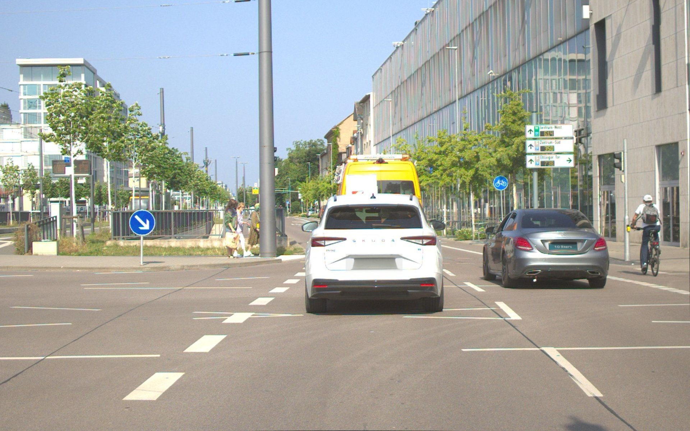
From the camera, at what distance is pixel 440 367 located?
36.2ft

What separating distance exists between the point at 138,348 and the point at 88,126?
29.4 metres

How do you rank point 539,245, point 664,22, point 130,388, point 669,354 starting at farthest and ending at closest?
point 664,22 → point 539,245 → point 669,354 → point 130,388

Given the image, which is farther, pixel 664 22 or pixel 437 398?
pixel 664 22

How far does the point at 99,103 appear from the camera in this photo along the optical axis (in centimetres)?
4120

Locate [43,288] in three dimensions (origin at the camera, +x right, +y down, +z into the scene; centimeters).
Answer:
(-543, 139, 2237)

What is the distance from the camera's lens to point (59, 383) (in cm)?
1008

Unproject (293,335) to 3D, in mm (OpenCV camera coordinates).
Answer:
(-545, 1364, 13566)

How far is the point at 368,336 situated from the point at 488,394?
400 cm

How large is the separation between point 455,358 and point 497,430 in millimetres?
3453

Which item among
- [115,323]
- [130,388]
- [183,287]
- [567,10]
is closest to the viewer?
[130,388]

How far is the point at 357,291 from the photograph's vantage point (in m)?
15.2

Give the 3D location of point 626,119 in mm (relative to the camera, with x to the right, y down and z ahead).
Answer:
(11264, -3621, 48836)

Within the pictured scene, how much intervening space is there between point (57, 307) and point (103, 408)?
9.06 metres

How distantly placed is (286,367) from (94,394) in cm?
205

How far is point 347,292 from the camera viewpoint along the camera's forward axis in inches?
597

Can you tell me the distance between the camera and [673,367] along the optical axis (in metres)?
11.1

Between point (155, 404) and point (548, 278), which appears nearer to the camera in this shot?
point (155, 404)

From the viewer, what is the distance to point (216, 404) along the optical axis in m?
9.22

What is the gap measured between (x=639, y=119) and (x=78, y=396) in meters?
40.0

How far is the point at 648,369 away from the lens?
432 inches

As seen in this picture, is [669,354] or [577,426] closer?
[577,426]

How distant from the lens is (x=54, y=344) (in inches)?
507
